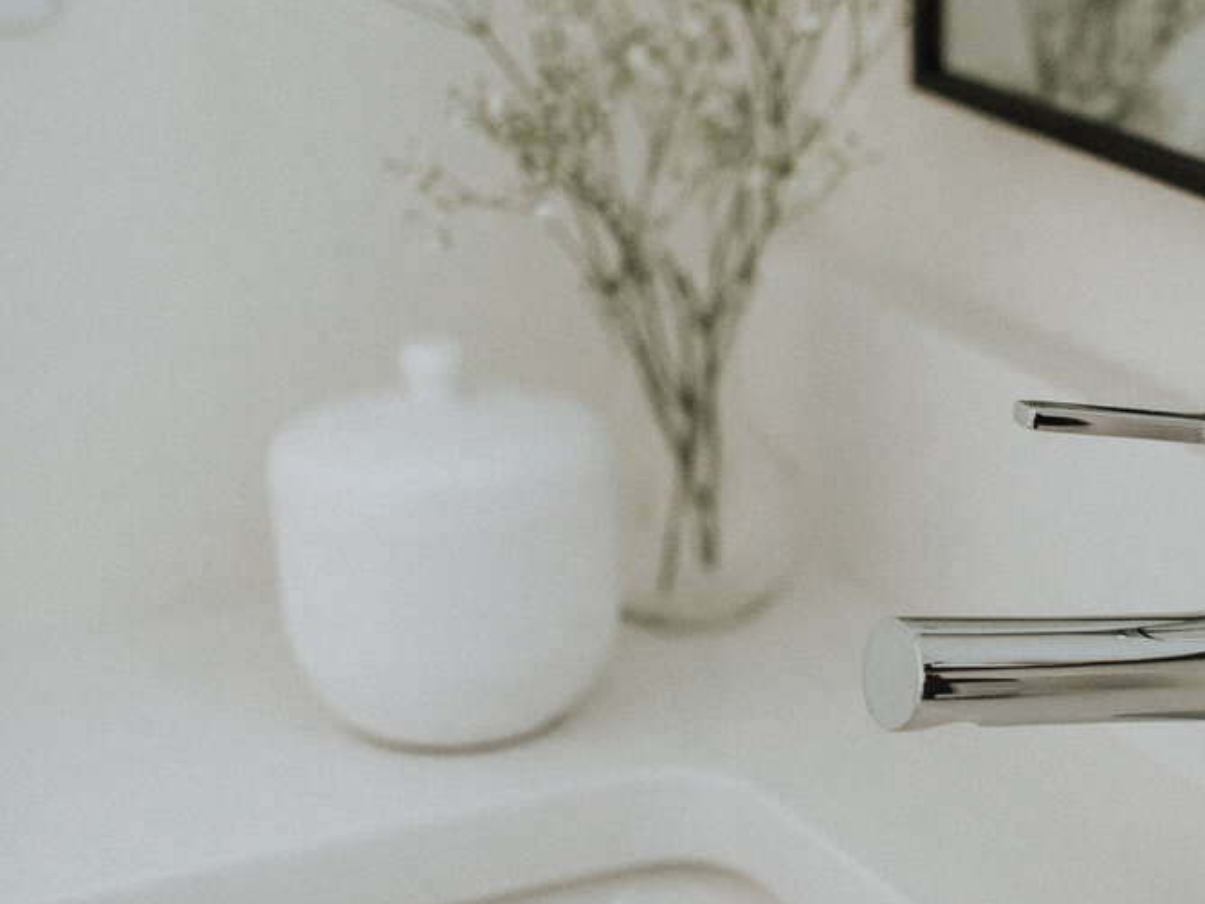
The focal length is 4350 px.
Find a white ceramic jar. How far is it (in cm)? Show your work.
Position in the image: (446, 553)
Opposite edges: (415, 343), (475, 744)
Apparent span = √((475 − 415)² + (744 − 343)²) = 405 px
True span ≈ 12.1 cm
Depth = focal length × true span / apparent span = 4350 × 12.1 / 405 = 130.0 cm
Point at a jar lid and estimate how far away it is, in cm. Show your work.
Position in the image: (435, 433)
Opposite edges: (273, 442), (601, 423)
Apparent span = √((601 − 273)² + (442 − 423)²) = 329 px
True span ≈ 9.8 cm
Depth = focal length × true span / apparent span = 4350 × 9.8 / 329 = 129.6 cm
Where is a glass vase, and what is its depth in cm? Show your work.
Position in the image: (700, 507)
Opposite edges: (700, 630), (715, 345)
Apparent span = √((715 − 700)² + (630 − 345)²) = 285 px
True span ≈ 9.4 cm
Depth = focal length × true span / apparent span = 4350 × 9.4 / 285 = 143.5 cm
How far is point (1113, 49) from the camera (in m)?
1.308
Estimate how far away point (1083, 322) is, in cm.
137.1
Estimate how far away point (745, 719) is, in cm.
134.5
